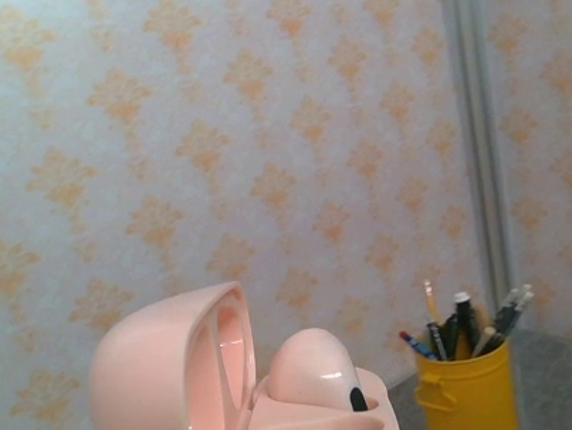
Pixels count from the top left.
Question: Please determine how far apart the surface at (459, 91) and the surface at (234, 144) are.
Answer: 36.6 centimetres

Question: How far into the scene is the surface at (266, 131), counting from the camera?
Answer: 63.1 centimetres

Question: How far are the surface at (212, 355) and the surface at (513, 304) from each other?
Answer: 46.9 centimetres

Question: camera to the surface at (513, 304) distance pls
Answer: 48.9 centimetres

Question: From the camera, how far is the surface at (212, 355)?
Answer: 7.6 centimetres

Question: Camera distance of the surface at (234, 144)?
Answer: 61.0 centimetres

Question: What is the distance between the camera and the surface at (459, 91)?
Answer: 79.4 centimetres

